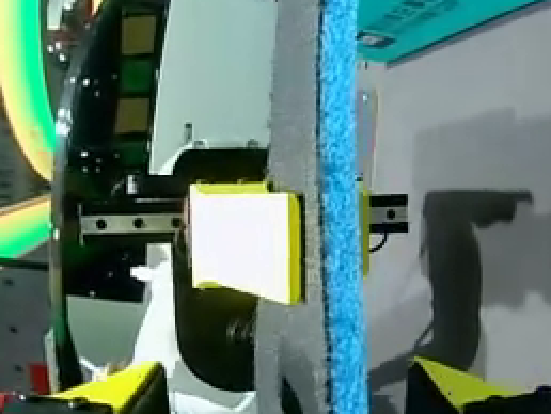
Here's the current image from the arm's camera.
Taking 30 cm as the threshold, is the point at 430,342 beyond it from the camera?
yep

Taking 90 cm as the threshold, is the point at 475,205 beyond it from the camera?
nope

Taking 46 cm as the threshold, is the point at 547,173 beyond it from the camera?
nope

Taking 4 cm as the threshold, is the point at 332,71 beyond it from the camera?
yep

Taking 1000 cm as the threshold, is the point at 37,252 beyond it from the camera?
nope

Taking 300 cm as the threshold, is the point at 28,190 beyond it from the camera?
yep

